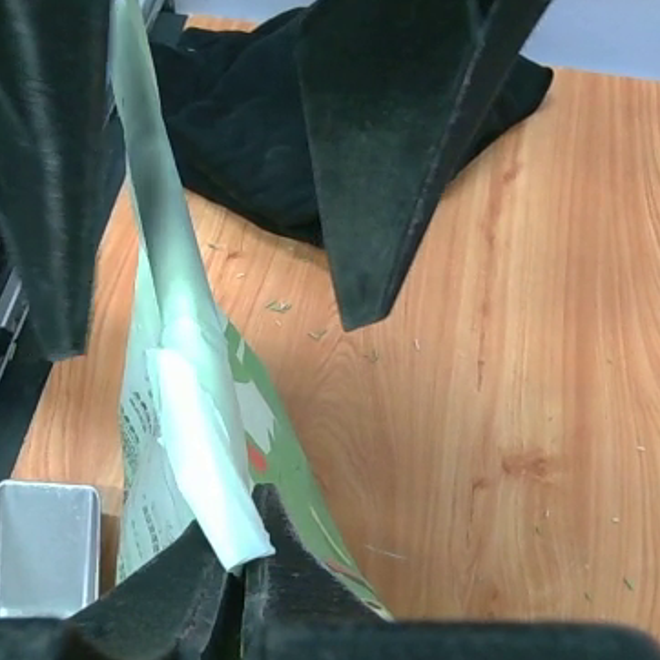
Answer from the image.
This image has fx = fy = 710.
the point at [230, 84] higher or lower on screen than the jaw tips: higher
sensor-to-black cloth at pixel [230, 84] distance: 47 centimetres
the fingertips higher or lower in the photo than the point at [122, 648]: higher
